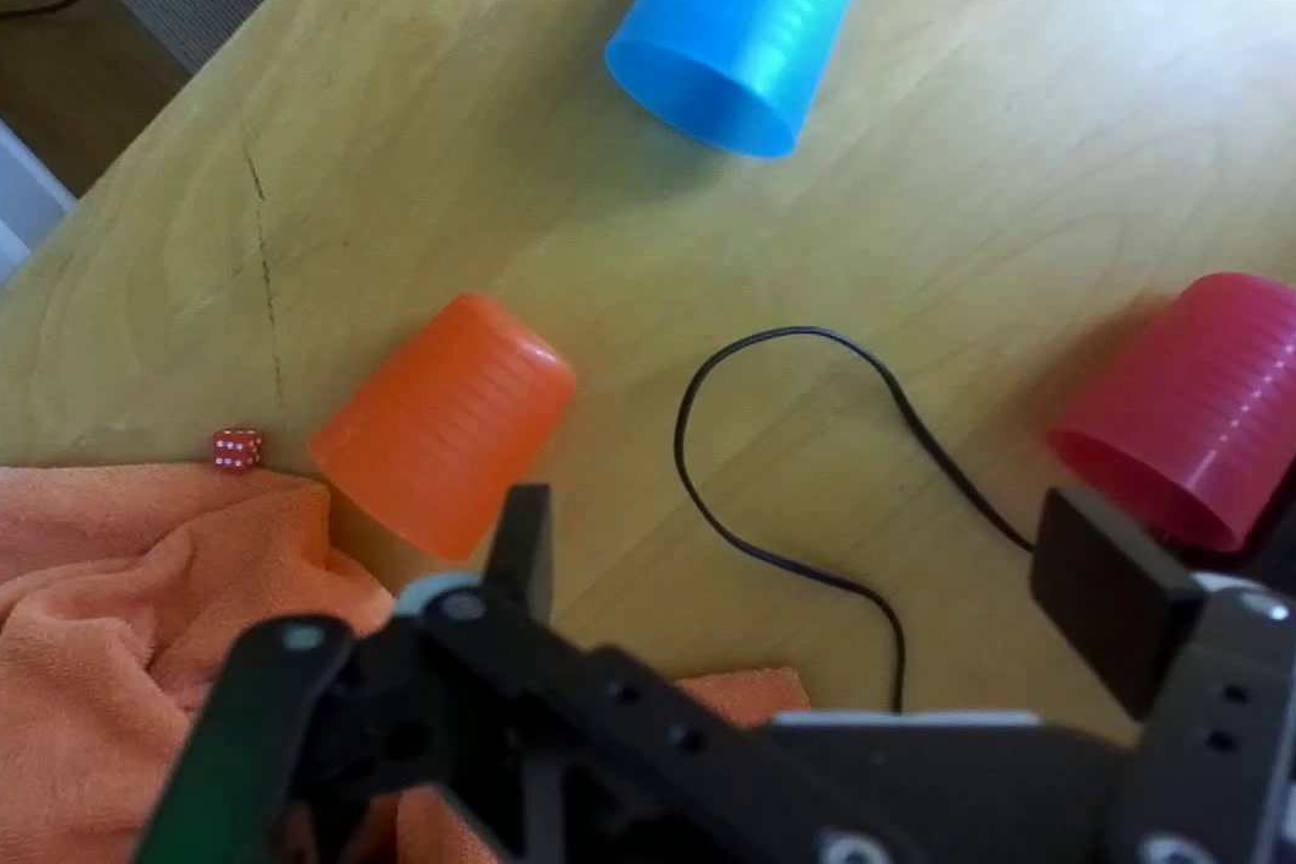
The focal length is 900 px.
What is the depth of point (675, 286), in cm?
37.2
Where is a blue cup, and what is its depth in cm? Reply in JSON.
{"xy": [745, 63], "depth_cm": 28.8}
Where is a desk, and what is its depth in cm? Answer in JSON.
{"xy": [958, 228], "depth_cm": 36.6}
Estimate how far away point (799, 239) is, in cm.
36.8
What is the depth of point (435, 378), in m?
0.320
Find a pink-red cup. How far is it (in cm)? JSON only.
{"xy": [1216, 397], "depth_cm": 30.4}
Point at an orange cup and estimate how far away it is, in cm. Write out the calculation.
Pixel: (448, 425)
Opposite edges: (373, 520), (527, 327)
Apparent size = sqrt((527 - 373)^2 + (520 - 327)^2) = 247 px
Actual size: about 8.7 cm
Distance from the camera = focal length * actual size / apparent size = 900 * 8.7 / 247 = 31.7 cm
